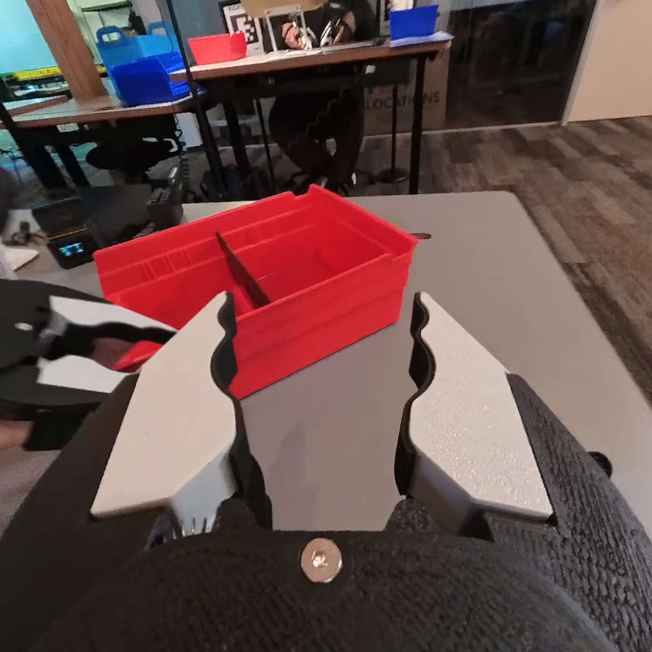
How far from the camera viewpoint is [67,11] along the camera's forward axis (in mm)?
2217

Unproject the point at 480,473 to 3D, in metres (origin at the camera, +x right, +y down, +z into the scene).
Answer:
(0.030, 0.028, 0.066)

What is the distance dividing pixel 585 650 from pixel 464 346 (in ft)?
0.22

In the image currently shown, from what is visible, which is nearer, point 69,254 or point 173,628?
point 173,628

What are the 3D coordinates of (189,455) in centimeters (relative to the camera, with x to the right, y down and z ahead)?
(-2.8, 2.6, 7.0)

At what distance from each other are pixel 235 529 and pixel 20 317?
21.5 centimetres

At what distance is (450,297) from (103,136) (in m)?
2.25

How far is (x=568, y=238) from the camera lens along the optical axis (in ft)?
5.87

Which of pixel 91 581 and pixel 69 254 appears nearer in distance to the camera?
pixel 91 581

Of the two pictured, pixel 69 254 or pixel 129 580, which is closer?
pixel 129 580

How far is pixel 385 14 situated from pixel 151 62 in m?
1.43

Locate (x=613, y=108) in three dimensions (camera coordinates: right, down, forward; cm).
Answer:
(264.7, -200.6, 313.5)

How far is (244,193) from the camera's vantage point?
6.943ft

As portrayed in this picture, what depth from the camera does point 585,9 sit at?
276.0 cm

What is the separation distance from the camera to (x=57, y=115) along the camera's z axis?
69.56 inches

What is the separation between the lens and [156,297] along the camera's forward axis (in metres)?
0.42

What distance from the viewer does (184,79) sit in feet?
5.01

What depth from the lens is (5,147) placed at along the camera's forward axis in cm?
299.4

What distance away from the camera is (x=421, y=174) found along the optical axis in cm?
267.5

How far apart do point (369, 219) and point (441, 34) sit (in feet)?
5.08

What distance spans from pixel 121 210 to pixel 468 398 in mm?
803
